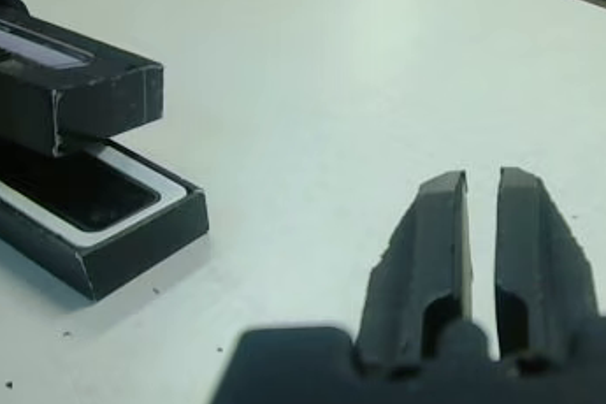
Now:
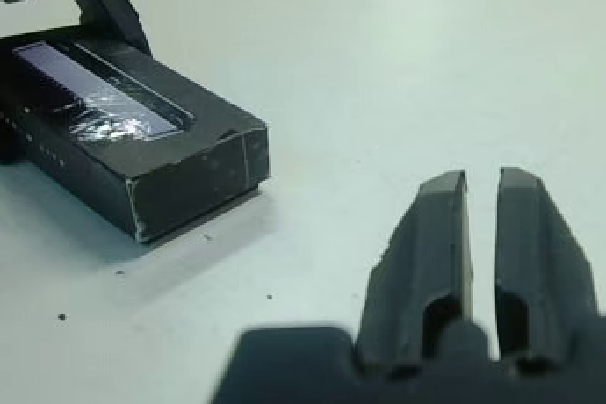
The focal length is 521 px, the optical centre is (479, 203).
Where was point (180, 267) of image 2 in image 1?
[128, 323]
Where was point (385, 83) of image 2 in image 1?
[341, 110]
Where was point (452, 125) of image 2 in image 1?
[410, 151]
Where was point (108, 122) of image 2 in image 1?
moved
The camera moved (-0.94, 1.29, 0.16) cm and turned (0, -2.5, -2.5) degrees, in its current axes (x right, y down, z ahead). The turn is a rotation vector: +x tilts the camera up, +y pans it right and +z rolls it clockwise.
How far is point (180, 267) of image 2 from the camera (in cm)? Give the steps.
In image 1: (128, 323)
Lens distortion: small
With the camera's turn undone = (128, 323) rotated by (0, 2.5, 2.5) degrees = (155, 305)
Parallax in y = 305 - 267 = 38 px
Pixels from centre = 305 - 203 = 102 px
Depth = (focal length * move down - pixels from centre * move ahead) / parallax = (521 * 1.29 - 102 * 0.16) / 38 = (672.09 - 16.32) / 38 = 655.77 / 38 = 17.3 cm
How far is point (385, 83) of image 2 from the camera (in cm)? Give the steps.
In image 1: (341, 110)
Lens distortion: small
With the camera's turn undone = (341, 110) rotated by (0, 2.5, 2.5) degrees = (369, 106)
Parallax in y = 106 - 83 = 23 px
Pixels from centre = 106 - 203 = -97 px
Depth = (focal length * move down - pixels from centre * move ahead) / parallax = (521 * 1.29 - (-97) * 0.16) / 23 = (672.09 - (-15.52)) / 23 = 687.61 / 23 = 29.9 cm
